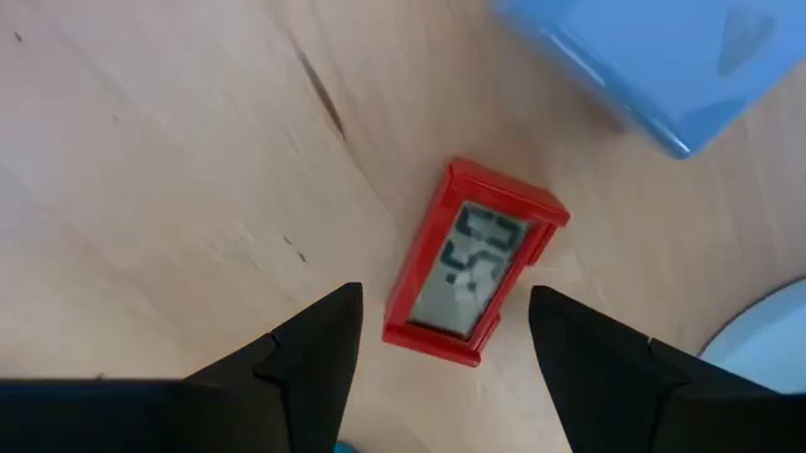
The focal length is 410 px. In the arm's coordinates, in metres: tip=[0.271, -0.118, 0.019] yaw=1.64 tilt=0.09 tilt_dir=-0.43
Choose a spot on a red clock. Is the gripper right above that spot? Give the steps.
Red clock: pixel (475, 263)
Going straight down, the gripper lands at: (442, 267)
Gap right in the picture ≈ 0.010 m
Gap up in the picture ≈ 0.001 m
Picture right, in the arm's axes = (cos(yaw), sin(yaw)) = (cos(1.64), sin(1.64)) = (-0.069, 0.998)
Picture up, in the arm's axes = (-sin(yaw), cos(yaw)) = (-0.998, -0.069)
Move = gap right × picture right + gap up × picture up = 0.010 × (-0.069, 0.998) + 0.001 × (-0.998, -0.069) = (-0.002, 0.010) m
New position = tip + move = (0.271, -0.118) + (-0.002, 0.010) = (0.269, -0.108) m
Length of the move = √((-0.002)² + 0.010²) = 0.010 m
Lined up (within 0.02 m)? 0.010 < 0.02, so yes
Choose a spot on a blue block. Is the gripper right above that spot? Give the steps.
Blue block: pixel (642, 57)
Going straight down, the gripper lands at: (442, 267)
Gap right in the picture ≈ 0.041 m
Gap up in the picture ≈ 0.060 m
Picture right, in the arm's axes = (cos(yaw), sin(yaw)) = (cos(1.64), sin(1.64)) = (-0.069, 0.998)
Picture up, in the arm's axes = (-sin(yaw), cos(yaw)) = (-0.998, -0.069)
Move = gap right × picture right + gap up × picture up = 0.041 × (-0.069, 0.998) + 0.060 × (-0.998, -0.069) = (-0.063, 0.037) m
New position = tip + move = (0.271, -0.118) + (-0.063, 0.037) = (0.208, -0.081) m
Length of the move = √((-0.063)² + 0.037²) = 0.073 m
Lined up (within 0.02 m)? 0.073 ≥ 0.02, so no
